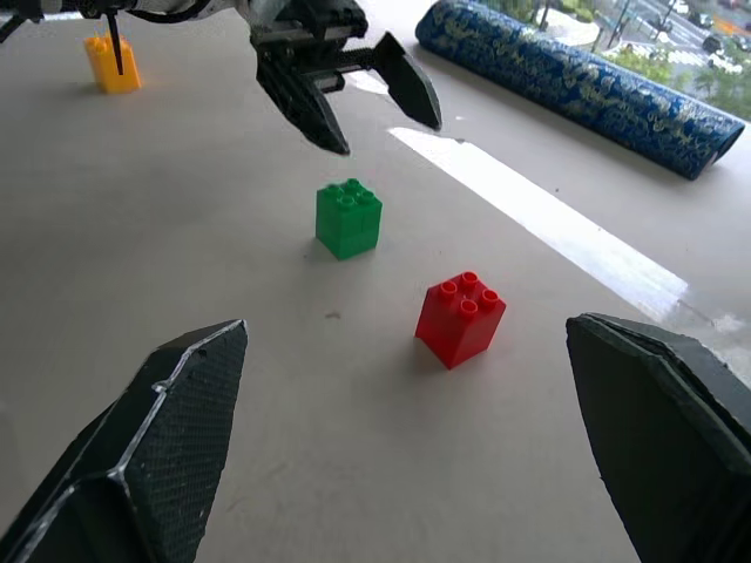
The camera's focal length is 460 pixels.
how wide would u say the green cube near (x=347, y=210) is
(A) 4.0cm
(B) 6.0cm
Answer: (A)
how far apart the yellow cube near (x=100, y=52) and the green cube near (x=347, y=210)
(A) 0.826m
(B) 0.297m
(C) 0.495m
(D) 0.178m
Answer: (B)
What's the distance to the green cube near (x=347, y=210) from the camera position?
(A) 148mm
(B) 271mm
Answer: (B)
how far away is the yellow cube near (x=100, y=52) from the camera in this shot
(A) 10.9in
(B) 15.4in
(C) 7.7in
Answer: (B)
